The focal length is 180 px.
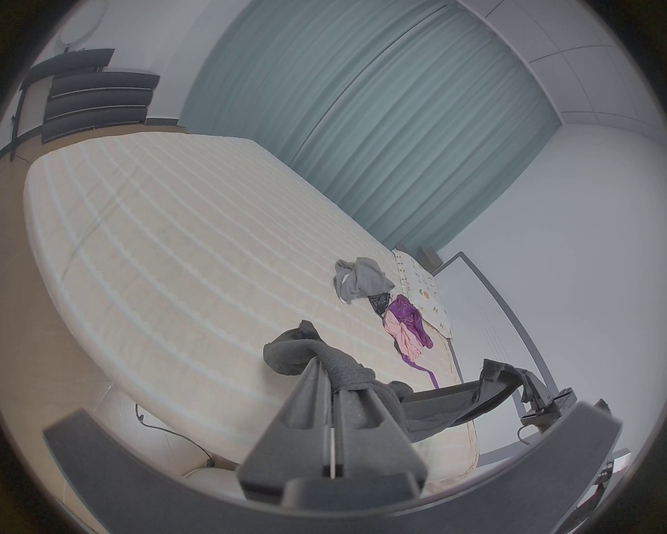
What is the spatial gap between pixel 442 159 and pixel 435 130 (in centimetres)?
26.3

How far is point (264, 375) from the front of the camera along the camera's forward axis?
0.979 feet

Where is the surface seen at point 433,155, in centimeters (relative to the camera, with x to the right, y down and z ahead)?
(87.4, -97.0, 129.6)

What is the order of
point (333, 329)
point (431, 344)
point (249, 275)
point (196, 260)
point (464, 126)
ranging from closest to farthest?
point (196, 260) < point (249, 275) < point (333, 329) < point (431, 344) < point (464, 126)

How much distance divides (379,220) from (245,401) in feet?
5.669

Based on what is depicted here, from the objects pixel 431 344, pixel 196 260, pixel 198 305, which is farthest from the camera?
pixel 431 344

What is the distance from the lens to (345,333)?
1.688 ft

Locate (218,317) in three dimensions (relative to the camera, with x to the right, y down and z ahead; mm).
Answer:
(-225, 100, 312)

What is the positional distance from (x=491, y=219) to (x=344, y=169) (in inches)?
56.06

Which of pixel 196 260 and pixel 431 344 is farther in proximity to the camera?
pixel 431 344

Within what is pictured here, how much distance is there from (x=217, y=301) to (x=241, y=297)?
2.22 inches

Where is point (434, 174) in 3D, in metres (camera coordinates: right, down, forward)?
(0.907, -0.834, 1.376)

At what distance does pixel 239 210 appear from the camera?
55.4cm

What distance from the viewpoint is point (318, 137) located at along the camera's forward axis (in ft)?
4.542

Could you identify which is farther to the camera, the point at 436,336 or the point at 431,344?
the point at 436,336

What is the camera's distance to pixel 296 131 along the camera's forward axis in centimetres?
137.6

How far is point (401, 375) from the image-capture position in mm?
538

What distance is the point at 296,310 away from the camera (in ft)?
1.493

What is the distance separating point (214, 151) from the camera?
27.66 inches

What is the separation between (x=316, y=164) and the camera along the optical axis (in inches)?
59.61

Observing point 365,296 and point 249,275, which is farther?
point 365,296

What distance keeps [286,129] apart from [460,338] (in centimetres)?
214.4

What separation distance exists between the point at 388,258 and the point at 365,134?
1.078m
